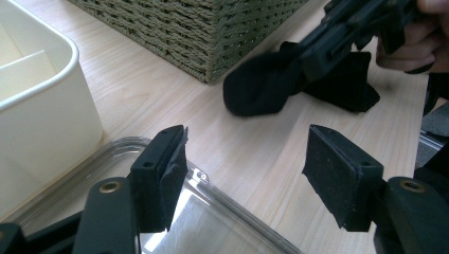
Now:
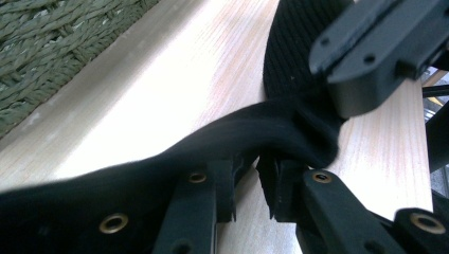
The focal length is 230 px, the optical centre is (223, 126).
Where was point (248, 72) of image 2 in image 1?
hidden
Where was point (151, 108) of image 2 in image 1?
hidden
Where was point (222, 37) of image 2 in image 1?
hidden
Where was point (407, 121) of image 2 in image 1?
[410, 107]
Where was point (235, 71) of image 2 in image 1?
hidden
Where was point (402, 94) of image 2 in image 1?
[411, 95]
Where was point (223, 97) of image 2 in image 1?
hidden
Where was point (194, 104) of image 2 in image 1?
hidden
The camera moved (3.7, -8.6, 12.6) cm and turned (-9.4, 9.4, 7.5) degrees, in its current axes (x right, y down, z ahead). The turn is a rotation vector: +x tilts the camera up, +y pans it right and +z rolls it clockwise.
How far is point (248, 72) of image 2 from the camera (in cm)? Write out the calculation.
Match in image 1: hidden, so can't triangulate
Depth by eye ≈ 14.3 cm
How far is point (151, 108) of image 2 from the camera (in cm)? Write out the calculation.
Match in image 1: hidden, so can't triangulate
Depth by eye ≈ 11.7 cm
